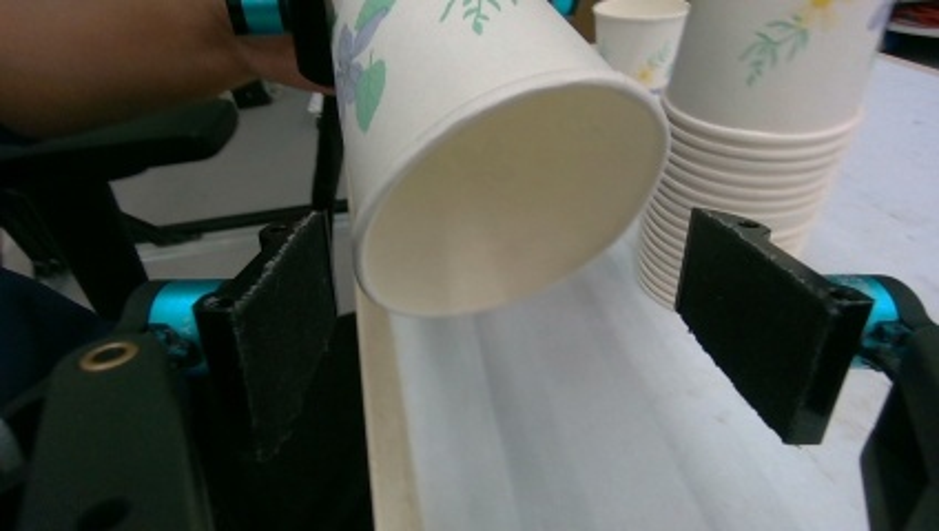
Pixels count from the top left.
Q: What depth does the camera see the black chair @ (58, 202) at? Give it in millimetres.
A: The depth is 377 millimeters.
